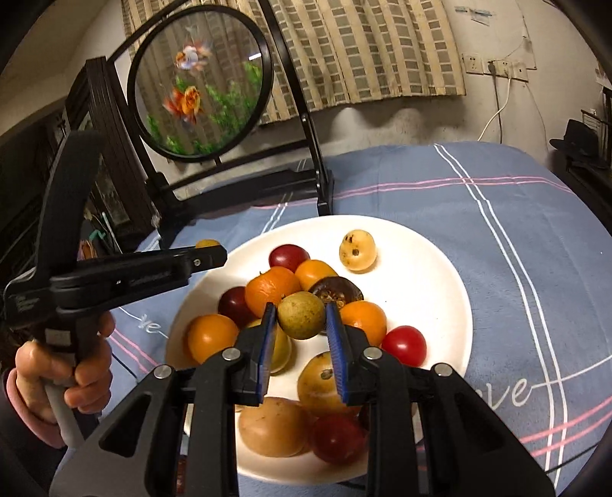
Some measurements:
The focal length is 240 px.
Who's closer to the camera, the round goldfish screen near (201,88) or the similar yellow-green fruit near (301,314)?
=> Closer: the similar yellow-green fruit
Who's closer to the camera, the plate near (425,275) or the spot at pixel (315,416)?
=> Closer: the spot at pixel (315,416)
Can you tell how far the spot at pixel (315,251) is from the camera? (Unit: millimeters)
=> Around 260 millimeters.
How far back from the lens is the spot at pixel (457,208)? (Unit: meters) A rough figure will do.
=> That's 0.24 meters.
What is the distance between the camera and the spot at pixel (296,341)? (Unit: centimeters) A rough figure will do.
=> The camera is 19 centimeters from the spot at pixel (296,341).
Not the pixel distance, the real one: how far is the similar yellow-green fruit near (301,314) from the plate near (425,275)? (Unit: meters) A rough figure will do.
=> Approximately 0.12 meters.
